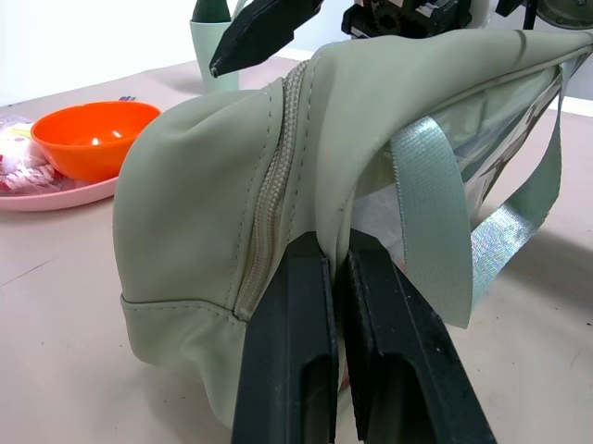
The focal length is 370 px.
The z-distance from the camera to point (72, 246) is 10.7 inches.
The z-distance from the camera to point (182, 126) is 4.2 inches.
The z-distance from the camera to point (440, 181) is 3.7 inches.
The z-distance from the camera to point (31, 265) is 10.0 inches.
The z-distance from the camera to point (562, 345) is 7.9 inches.
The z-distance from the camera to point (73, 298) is 9.0 inches.
